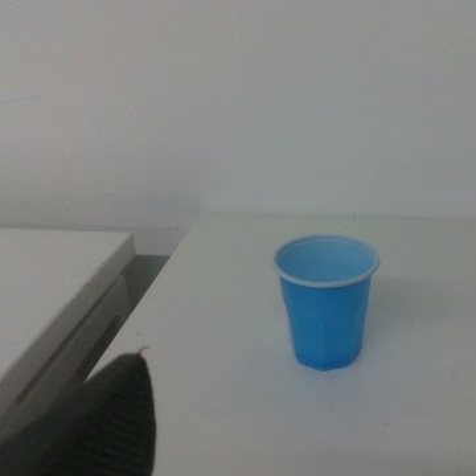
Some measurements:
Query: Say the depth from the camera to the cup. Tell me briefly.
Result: It's about 37 centimetres away.
